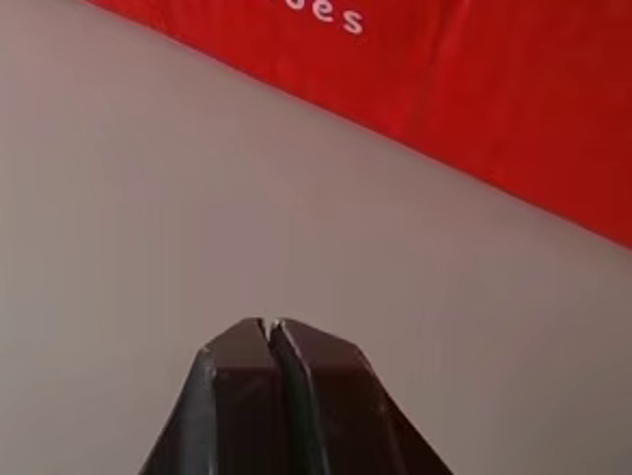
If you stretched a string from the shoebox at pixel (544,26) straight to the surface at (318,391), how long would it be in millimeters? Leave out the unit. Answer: 91
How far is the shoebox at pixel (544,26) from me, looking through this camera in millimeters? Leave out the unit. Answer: 143
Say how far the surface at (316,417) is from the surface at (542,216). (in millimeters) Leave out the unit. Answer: 118
